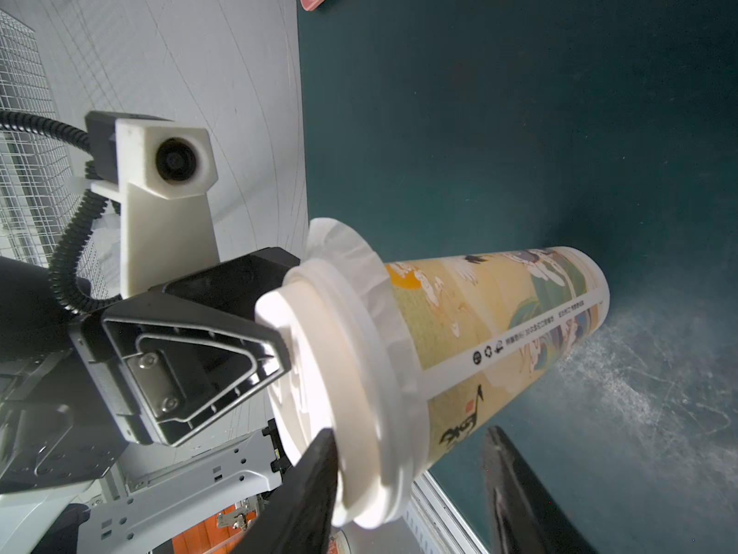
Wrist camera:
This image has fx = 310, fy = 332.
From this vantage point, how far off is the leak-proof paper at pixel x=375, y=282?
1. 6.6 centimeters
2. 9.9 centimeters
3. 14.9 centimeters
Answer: 2.
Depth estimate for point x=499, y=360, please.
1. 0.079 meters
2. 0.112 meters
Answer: 2.
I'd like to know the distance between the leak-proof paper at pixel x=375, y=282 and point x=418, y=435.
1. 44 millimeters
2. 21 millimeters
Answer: 1.
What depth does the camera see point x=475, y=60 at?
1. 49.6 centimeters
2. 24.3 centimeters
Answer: 2.
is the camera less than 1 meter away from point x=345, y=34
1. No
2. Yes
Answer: 2.
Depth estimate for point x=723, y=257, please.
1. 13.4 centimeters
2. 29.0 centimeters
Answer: 1.
